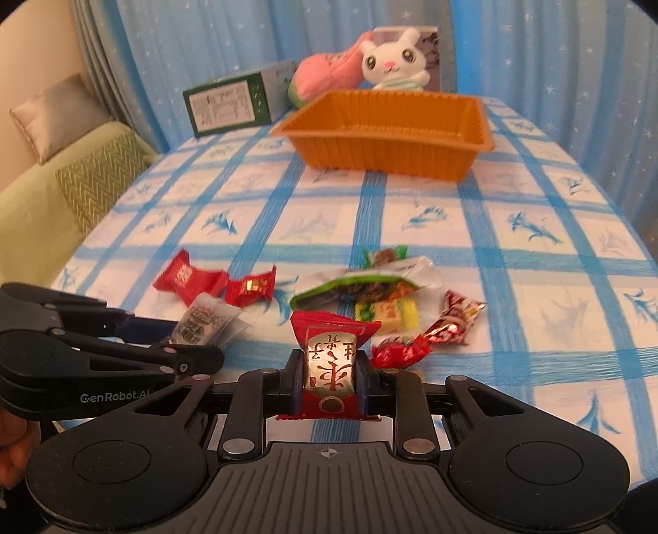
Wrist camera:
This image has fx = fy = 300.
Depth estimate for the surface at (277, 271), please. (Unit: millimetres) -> approx. 277 millimetres
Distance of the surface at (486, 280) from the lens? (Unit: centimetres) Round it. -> approx. 23 centimetres
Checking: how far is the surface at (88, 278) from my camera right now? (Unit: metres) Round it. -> approx. 0.32 metres
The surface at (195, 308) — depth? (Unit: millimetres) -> approx. 201 millimetres
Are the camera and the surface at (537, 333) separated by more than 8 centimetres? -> yes
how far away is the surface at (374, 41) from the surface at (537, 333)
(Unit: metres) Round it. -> approx. 0.60 metres
